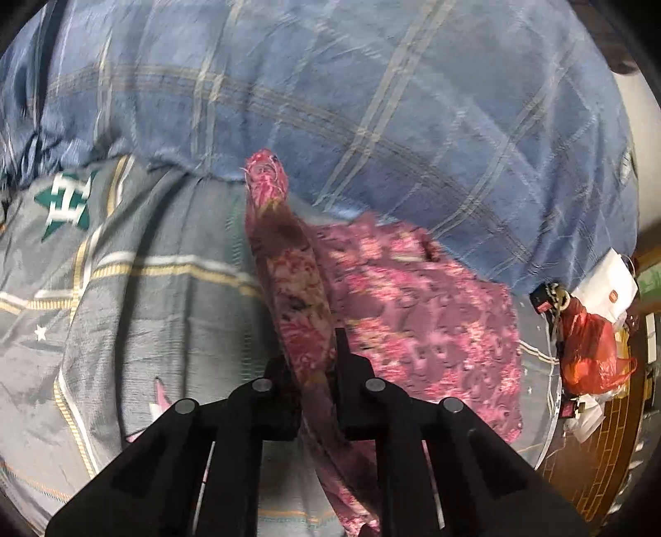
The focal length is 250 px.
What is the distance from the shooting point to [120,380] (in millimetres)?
127

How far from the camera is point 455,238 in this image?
0.974 feet

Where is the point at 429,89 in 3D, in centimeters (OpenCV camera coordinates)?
(9.1, -16.2, 16.7)

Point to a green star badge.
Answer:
(68,202)

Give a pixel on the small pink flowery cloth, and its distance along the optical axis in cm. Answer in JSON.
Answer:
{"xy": [412, 314], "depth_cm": 22.5}

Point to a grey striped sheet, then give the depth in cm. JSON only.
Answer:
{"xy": [144, 288], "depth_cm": 16.0}

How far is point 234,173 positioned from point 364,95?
5.42 inches

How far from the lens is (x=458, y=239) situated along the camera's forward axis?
29.9 cm

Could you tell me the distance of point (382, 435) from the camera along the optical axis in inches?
2.46

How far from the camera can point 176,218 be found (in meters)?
0.191

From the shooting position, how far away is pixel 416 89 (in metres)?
0.167

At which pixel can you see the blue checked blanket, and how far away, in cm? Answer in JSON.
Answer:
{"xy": [372, 103], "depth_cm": 17.6}

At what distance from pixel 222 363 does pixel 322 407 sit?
0.114m

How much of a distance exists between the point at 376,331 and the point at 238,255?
130 millimetres

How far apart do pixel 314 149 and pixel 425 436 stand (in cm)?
22.0

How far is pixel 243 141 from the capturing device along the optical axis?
0.192m

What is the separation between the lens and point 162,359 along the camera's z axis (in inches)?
5.94

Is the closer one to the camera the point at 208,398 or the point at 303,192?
the point at 208,398

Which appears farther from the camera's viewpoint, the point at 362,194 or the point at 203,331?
the point at 362,194

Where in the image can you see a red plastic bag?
[590,351]

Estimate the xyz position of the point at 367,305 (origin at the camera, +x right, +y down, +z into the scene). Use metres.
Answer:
(0.035, 0.026, 0.209)
